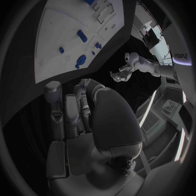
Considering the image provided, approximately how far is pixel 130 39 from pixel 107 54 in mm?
927

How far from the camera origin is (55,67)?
18.3 centimetres

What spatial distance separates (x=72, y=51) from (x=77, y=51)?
3.4cm

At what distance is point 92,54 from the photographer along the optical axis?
1.089ft

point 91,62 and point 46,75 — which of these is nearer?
point 46,75

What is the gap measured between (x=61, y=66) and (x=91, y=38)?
0.164 m

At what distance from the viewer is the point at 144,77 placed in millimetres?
1076

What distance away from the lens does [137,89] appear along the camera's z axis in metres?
1.100

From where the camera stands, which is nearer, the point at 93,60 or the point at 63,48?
the point at 63,48

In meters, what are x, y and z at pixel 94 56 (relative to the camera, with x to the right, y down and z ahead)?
(-0.022, -0.246, 0.389)

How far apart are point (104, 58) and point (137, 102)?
43.50 inches

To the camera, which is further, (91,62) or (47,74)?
(91,62)

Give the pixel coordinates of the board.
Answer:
(50,30)

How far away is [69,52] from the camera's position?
182 millimetres

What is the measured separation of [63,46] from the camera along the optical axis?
133 mm

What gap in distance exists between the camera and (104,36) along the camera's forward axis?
240 millimetres

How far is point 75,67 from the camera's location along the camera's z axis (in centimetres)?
30.4

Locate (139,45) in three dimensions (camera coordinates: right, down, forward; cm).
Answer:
(93.3, -93.5, 89.9)
